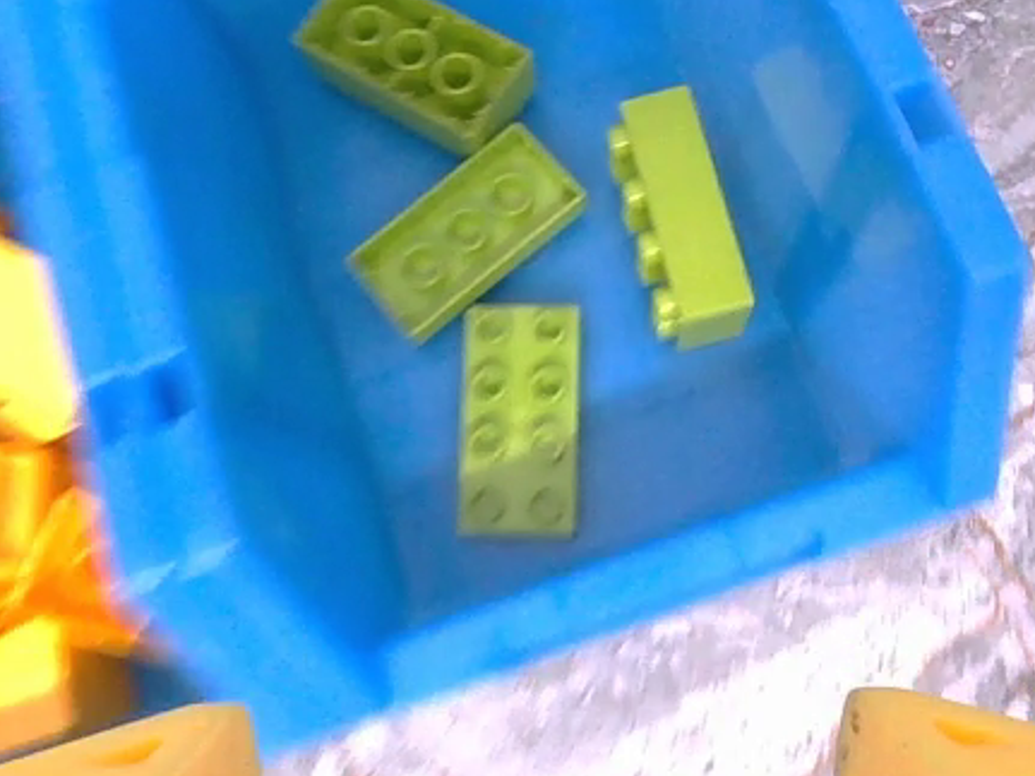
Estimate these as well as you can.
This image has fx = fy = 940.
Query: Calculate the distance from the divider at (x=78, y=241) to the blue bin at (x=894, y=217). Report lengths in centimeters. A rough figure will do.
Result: That's roughly 15 cm.
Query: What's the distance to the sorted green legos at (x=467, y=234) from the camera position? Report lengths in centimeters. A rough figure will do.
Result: I'd say 27 cm.
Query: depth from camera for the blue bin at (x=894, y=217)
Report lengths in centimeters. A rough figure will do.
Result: 18 cm, roughly.
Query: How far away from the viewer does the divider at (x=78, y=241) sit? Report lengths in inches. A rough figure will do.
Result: Approximately 7 in.
